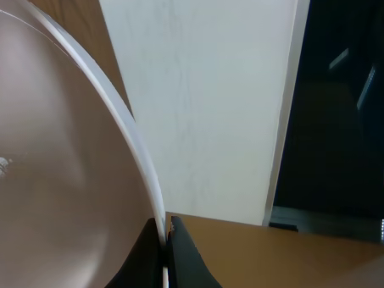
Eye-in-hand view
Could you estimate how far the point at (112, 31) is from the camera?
about 523 mm
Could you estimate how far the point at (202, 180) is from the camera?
about 828 mm
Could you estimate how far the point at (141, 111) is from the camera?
about 671 mm
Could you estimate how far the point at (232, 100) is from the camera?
about 608 mm
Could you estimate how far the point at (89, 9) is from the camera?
about 466 mm
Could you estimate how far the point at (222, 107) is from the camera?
about 627 mm
